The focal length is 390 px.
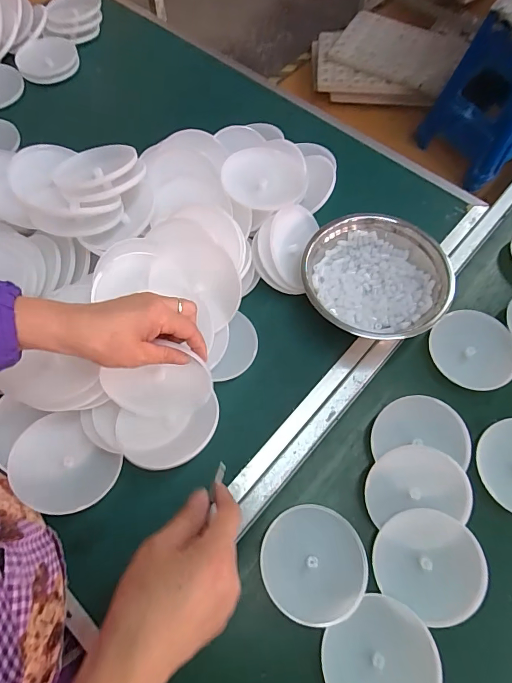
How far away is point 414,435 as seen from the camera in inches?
18.23

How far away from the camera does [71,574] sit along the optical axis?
0.415 m

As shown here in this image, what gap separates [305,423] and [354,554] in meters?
0.151

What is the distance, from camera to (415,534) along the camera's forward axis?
1.419 feet

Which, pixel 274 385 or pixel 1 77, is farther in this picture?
pixel 1 77

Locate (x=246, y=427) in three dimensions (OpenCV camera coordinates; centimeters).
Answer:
(-1.2, 10.7, 48.8)

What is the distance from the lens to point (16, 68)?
0.749 meters

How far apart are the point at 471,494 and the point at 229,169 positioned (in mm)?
497

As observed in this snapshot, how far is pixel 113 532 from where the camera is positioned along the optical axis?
44.4 centimetres

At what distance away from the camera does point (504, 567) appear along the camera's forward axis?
0.432 m

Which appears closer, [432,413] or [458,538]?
[458,538]

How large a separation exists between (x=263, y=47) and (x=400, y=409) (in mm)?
2273

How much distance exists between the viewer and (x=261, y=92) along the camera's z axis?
77.1 cm

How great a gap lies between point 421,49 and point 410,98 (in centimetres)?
19.3

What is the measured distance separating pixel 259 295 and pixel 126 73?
24.62 inches

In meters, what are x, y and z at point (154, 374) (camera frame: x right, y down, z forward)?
(-0.109, 0.035, 0.417)

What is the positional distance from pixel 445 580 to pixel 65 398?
0.440 m

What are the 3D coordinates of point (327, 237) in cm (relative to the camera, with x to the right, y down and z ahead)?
(9.9, -14.4, 54.2)

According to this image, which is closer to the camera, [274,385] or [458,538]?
[458,538]

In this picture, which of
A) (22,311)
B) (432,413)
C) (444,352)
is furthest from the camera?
(444,352)

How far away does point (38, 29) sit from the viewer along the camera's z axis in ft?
2.519

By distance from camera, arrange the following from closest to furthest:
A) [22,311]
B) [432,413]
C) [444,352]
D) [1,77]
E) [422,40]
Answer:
1. [22,311]
2. [432,413]
3. [444,352]
4. [1,77]
5. [422,40]

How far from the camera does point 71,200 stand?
19.10 inches
